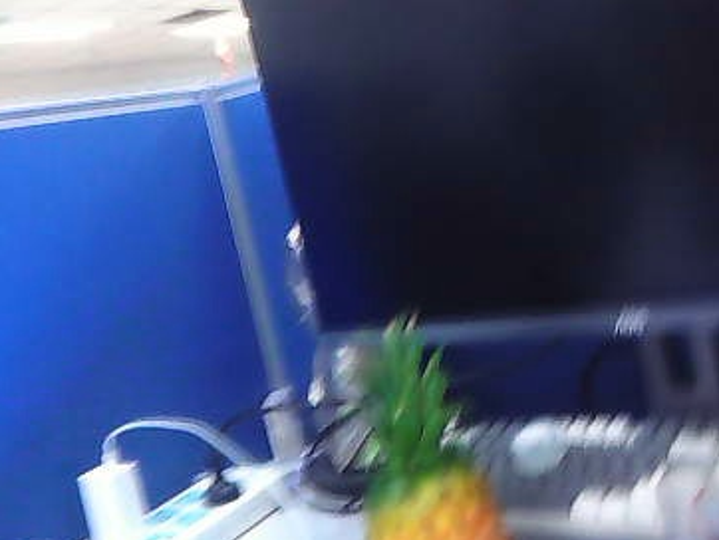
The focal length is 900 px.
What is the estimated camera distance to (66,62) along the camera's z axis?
661.1 cm

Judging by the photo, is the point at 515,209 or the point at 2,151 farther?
the point at 2,151

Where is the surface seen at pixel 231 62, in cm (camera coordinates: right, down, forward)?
(-89.3, -145.2, 633.8)

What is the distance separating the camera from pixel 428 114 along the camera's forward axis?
730mm

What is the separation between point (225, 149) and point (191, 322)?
0.709ft

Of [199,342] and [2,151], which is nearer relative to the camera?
[2,151]

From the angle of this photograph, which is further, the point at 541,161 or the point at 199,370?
the point at 199,370

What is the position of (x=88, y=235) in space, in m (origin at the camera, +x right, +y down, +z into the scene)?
(-0.278, -0.036, 0.952)

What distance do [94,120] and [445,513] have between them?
58.2cm

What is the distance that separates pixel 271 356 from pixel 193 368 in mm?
123

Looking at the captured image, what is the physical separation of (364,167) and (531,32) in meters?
0.193

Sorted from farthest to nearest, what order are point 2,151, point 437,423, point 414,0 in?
point 2,151 → point 414,0 → point 437,423

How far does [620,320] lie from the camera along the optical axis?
69.1 centimetres

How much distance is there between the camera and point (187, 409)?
3.407ft

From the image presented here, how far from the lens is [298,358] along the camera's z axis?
1145 millimetres

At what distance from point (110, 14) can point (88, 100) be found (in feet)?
19.430

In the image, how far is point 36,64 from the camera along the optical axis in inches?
257.72

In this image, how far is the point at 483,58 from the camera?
2.260 feet

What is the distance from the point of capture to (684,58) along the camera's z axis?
0.608m

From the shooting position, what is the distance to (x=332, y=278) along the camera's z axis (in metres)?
0.835

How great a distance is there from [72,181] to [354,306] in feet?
1.089

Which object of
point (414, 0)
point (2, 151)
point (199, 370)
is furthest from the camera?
point (199, 370)

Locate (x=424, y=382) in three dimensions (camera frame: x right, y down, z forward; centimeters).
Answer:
(4.8, 8.3, 66.7)
